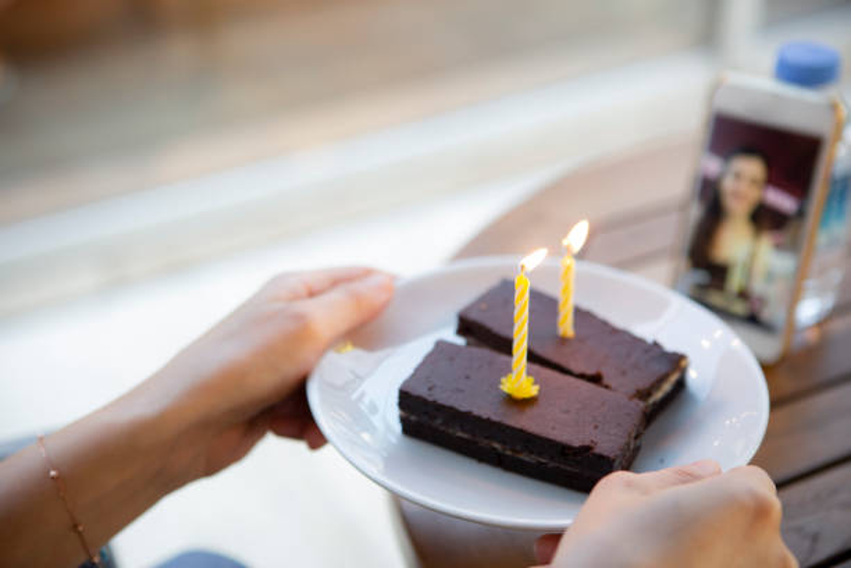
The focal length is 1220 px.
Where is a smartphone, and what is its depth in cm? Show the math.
Pixel: (757, 206)
Opposite edges: (743, 340), (773, 81)
Size in the image = √((773 − 743)² + (340 − 81)²) = 261 px
Actual size ≈ 12.7 cm
Distance = focal length × actual size ÷ size in the image = 1220 × 12.7 ÷ 261 = 59.4 cm
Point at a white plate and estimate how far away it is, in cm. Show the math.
Pixel: (495, 490)
Opposite edges: (312, 407), (762, 377)
Size in the image = √((762 − 312)² + (407 − 377)²) = 451 px
Actual size ≈ 20.2 cm
Distance = focal length × actual size ÷ size in the image = 1220 × 20.2 ÷ 451 = 54.6 cm
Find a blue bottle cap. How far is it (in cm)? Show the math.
Pixel: (807, 64)
Opposite edges: (777, 61), (839, 66)
Size in the image = √((839 − 777)² + (66 − 61)²) = 62 px
Actual size ≈ 2.8 cm
Distance = focal length × actual size ÷ size in the image = 1220 × 2.8 ÷ 62 = 55.1 cm
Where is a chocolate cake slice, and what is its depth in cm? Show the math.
Pixel: (519, 428)
Opposite edges: (399, 389), (638, 447)
Size in the image = √((638 − 399)² + (447 − 389)²) = 246 px
Actual size ≈ 10.7 cm
Distance = focal length × actual size ÷ size in the image = 1220 × 10.7 ÷ 246 = 53.1 cm
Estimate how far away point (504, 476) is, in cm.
52.6
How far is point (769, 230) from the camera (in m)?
0.596
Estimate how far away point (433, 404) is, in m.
0.534
